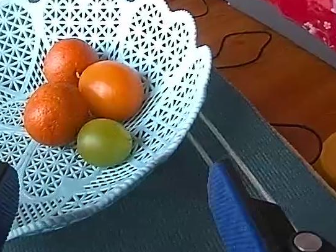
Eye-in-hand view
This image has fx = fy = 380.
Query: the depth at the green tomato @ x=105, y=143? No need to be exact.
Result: Approx. 0.20 meters.
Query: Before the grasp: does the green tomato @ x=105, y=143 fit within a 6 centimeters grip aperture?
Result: Yes.
